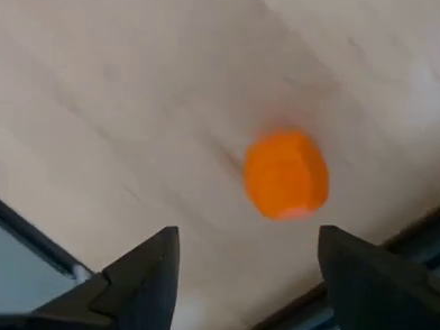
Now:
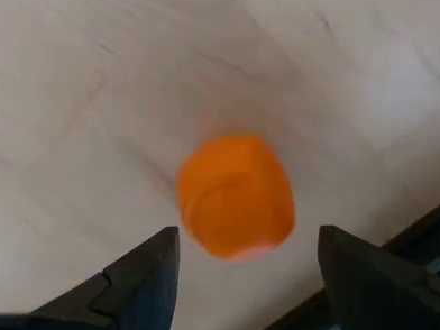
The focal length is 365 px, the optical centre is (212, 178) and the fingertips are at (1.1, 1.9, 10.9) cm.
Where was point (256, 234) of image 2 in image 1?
[298, 202]
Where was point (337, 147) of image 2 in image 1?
[367, 142]
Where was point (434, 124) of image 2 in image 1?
out of view
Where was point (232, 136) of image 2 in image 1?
[284, 130]
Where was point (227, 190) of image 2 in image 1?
[278, 168]
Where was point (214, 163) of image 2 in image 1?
[269, 146]
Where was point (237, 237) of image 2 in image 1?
[284, 203]
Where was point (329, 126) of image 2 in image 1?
[361, 125]
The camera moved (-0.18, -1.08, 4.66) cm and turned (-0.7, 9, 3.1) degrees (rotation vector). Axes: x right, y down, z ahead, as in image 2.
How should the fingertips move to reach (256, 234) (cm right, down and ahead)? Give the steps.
Match in image 1: (298, 202)
Lens distortion: small
Without the rotation = (298, 202) rotated by (0.7, -9, -3.1) degrees = (240, 194)
Shift in y = 194 - 234 = -40 px
Pixels from centre = 194 - 178 = 16 px
Depth = (focal length * move down - pixels from centre * move ahead) / shift = (365 * (-1.08) - 16 * 4.66) / (-40) = (-394.2 - 74.56) / (-40) = -468.76 / (-40) = 11.7 cm
Right of the camera = (x - centre x) * depth / focal length = (256 - 212) * 11.7 / 365 = 1.4 cm
Down from the camera = (y - centre y) * depth / focal length = (234 - 178) * 11.7 / 365 = 1.8 cm
From the fingertips = (right, down, depth) - fingertips = (1.4, 1.8, 11.7) - (1.1, 1.9, 10.9) = (0.3, -0.1, 0.8) cm
Between the fingers? maybe
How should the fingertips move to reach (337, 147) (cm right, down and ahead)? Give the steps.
Match in image 1: (367, 142)
Lens distortion: small
Without the rotation = (367, 142) rotated by (0.7, -9, -3.1) degrees = (301, 133)
Shift in x = 301 - 337 = -36 px
Pixels from centre = 301 - 212 = 89 px
Depth = (focal length * move right - pixels from centre * move ahead) / shift = (365 * (-0.18) - 89 * 4.66) / (-36) = (-65.7 - 414.74) / (-36) = -480.44 / (-36) = 13.3 cm
Right of the camera = (x - centre x) * depth / focal length = (337 - 212) * 13.3 / 365 = 4.6 cm
Down from the camera = (y - centre y) * depth / focal length = (147 - 178) * 13.3 / 365 = -1.1 cm
From the fingertips = (right, down, depth) - fingertips = (4.6, -1.1, 13.3) - (1.1, 1.9, 10.9) = (3.5, -3.0, 2.4) cm
Between the fingers? no
